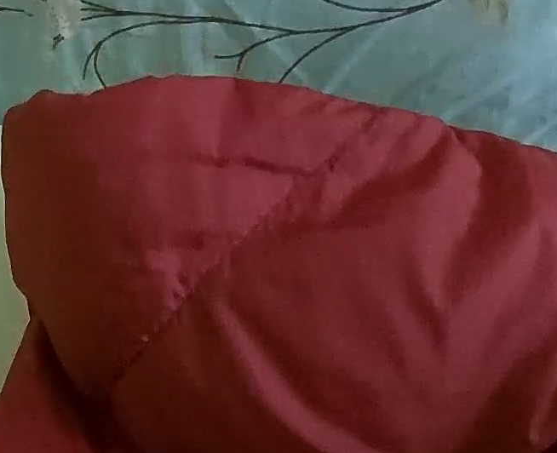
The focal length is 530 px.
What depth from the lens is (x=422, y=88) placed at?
0.23 meters

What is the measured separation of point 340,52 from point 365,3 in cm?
2.5

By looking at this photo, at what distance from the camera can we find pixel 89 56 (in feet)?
0.80

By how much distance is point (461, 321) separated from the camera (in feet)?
0.33

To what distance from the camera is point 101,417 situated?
4.23 inches

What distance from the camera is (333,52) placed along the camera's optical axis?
0.752 feet

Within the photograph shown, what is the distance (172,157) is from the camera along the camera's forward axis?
104 millimetres

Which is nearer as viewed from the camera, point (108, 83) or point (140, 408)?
point (140, 408)

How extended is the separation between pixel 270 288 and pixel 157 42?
177 millimetres

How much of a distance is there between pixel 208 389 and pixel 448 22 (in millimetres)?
192

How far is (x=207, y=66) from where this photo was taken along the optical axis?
0.24 m

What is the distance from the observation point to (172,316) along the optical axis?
9.8 centimetres

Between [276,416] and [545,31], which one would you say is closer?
[276,416]

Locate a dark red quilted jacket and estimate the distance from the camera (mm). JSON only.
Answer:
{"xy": [417, 340], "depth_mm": 98}

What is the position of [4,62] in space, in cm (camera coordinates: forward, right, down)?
(24.6, -13.9, -9.4)

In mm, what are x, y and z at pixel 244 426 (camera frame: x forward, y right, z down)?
(93, -6, 36)

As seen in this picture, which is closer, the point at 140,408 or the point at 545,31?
the point at 140,408

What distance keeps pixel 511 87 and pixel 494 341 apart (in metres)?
0.17
